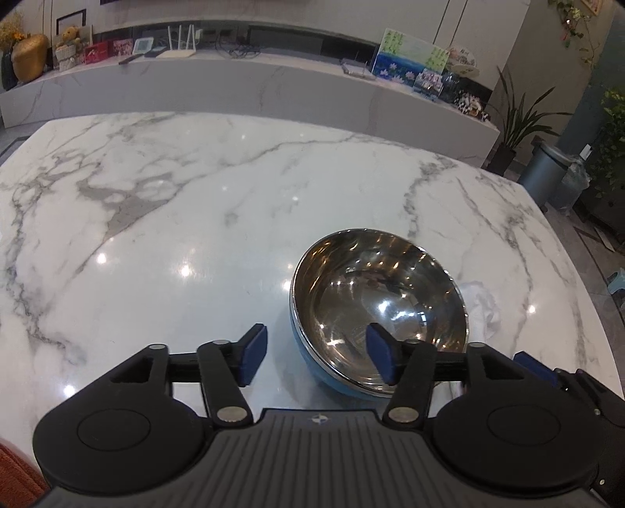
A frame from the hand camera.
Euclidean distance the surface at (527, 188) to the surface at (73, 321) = 206.8 cm.
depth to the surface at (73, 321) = 18.5 cm.
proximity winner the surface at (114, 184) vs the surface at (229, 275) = The surface at (229, 275).
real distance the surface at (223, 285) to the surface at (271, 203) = 12.2 cm.
